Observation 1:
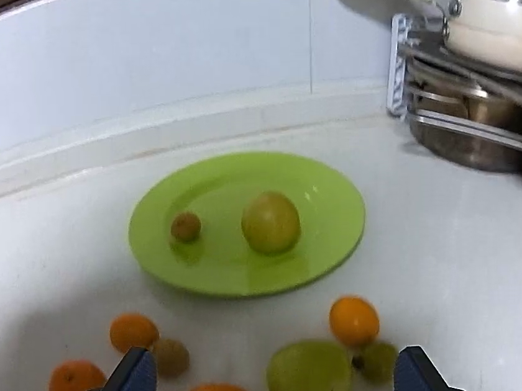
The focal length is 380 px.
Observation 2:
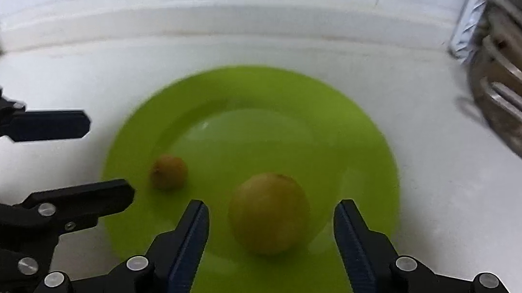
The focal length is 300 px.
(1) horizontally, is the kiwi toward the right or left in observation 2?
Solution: Left
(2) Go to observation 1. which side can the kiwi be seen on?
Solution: Left
